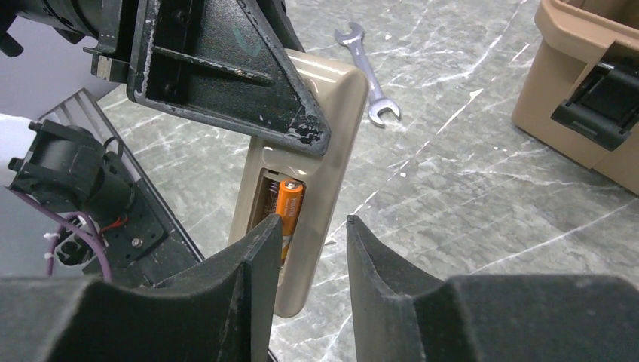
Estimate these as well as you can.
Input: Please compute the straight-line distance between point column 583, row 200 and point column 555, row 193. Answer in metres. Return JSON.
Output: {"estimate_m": 0.028}
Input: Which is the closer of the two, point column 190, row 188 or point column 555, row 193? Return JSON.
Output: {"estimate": "point column 555, row 193"}
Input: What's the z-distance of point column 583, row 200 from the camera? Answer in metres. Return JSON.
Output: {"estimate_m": 0.365}
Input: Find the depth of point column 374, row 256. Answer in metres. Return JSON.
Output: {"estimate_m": 0.093}
